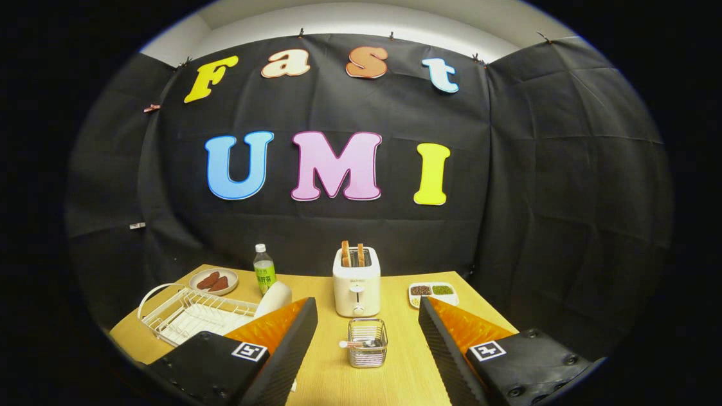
Operator: Between the white toaster seen at column 357, row 288 and the green-labelled bottle seen at column 264, row 269, how far is it? Tell me briefly.
Robot: 270 mm or so.
Operator: Estimate the distance from the camera to the white toaster seen at column 357, row 288. Tell me briefly.
Robot: About 465 mm.
Operator: dist point column 465, row 147 to point column 448, row 203? Tell me briefly.
Robot: approx 334 mm
Operator: How far is point column 448, row 203 from where the picture was taken? Tell me briefly.
Robot: About 901 mm from the camera.
Operator: depth of the green-labelled bottle seen at column 264, row 269
Tell me briefly.
Robot: Around 521 mm.
Operator: whether point column 356, row 262 is farther from the viewer than point column 237, row 204
Return a boolean.
Robot: False
Operator: Who is nearer to the camera, point column 288, row 308 or point column 281, row 259? Answer in a sentence.
Robot: That would be point column 288, row 308.
